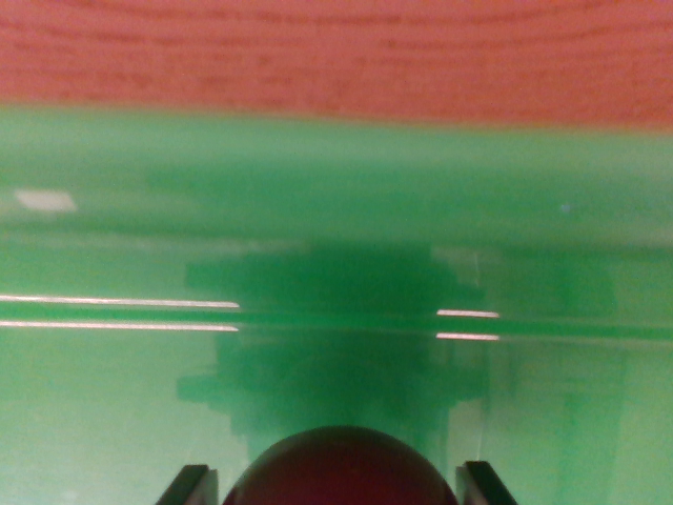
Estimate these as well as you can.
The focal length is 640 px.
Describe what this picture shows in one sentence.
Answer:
A close view of a shiny green surface with reflections on it, a reddish wood-grain strip along the top, and a dark red rounded object between two dark gripper tips at the bottom.
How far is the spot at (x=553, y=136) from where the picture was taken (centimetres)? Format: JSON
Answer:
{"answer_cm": 19.1}
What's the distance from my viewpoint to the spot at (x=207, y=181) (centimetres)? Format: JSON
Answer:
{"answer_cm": 18.8}
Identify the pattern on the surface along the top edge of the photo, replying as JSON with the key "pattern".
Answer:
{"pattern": "wood grain"}
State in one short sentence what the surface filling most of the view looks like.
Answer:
It is a glossy, smooth green surface.
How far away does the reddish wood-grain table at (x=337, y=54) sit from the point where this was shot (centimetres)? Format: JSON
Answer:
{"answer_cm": 19.0}
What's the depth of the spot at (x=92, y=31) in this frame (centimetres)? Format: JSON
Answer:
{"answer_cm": 18.8}
